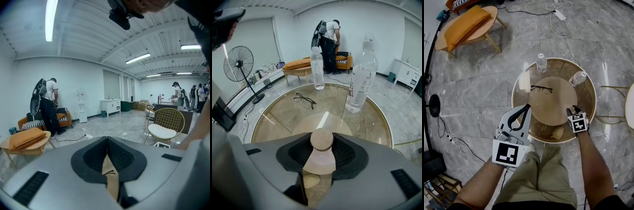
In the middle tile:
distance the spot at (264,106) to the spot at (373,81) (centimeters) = 274.8
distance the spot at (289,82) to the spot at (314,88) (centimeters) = 179.7
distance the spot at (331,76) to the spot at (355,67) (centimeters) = 173.4
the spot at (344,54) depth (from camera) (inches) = 68.4
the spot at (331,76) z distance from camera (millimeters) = 1668
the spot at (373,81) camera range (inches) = 48.7
